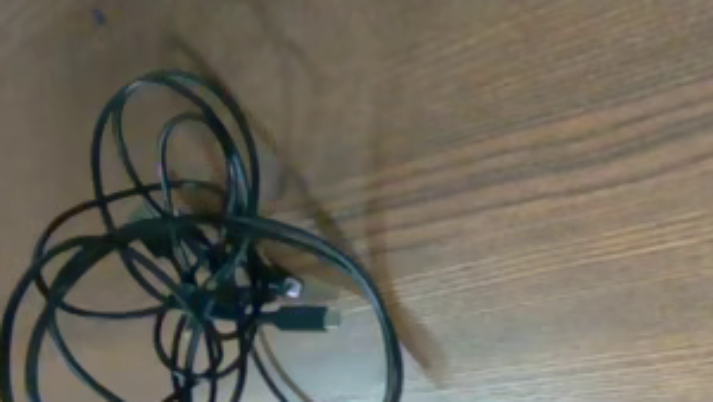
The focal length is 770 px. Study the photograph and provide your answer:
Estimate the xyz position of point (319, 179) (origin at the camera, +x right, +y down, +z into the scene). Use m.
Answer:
(-0.015, -0.010, 0.362)

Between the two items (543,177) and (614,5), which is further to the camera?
(543,177)

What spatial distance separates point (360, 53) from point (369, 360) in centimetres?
14.7

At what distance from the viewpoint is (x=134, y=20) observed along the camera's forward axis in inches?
16.00

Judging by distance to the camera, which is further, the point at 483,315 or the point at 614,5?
the point at 483,315

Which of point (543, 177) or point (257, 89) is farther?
point (257, 89)

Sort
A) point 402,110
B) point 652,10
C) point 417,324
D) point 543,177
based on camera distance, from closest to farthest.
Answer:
point 652,10, point 543,177, point 402,110, point 417,324

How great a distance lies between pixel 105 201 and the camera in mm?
451

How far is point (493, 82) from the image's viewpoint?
0.292 meters

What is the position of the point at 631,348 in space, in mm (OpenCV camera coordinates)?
(107, 58, 288)

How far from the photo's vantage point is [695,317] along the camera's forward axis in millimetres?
268

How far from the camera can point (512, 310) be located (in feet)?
1.041

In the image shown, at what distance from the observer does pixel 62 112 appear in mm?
465

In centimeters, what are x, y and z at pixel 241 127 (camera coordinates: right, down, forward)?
(-5.2, -3.5, 38.2)

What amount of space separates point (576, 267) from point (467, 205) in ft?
0.171

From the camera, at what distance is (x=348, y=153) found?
34.7 centimetres

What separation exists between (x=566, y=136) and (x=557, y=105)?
12 millimetres

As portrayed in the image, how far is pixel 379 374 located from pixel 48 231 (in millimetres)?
235

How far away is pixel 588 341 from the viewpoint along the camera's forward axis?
0.981 feet

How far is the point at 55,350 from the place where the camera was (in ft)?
1.797

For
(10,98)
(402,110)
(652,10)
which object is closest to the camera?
(652,10)

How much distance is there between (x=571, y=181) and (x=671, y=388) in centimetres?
9.0

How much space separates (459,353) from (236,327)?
129 millimetres
